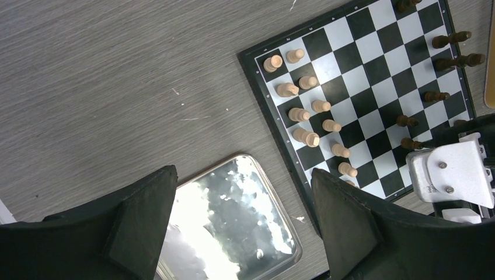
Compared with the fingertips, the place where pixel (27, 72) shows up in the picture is higher.
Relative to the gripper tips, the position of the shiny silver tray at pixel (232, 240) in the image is lower.
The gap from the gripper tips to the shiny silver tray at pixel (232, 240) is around 236 mm.
